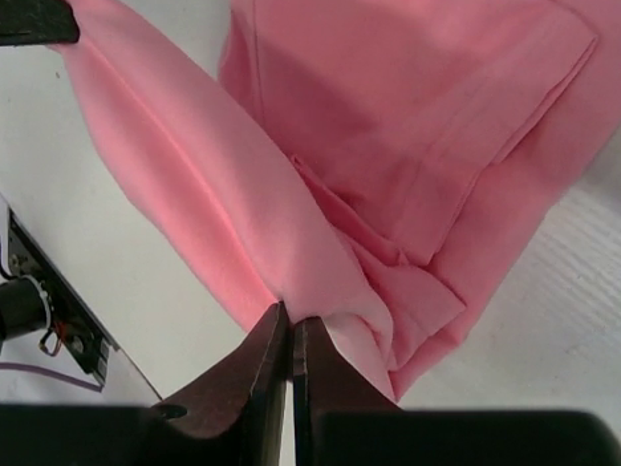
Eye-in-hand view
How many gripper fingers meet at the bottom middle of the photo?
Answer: Two dark gripper fingers meet there.
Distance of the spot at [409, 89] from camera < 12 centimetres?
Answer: No
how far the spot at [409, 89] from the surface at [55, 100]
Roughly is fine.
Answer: 37 centimetres
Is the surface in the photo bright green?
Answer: No, the surface is a pale, whitish colour.
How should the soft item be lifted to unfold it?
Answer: Pinch an edge firmly and lift slowly.
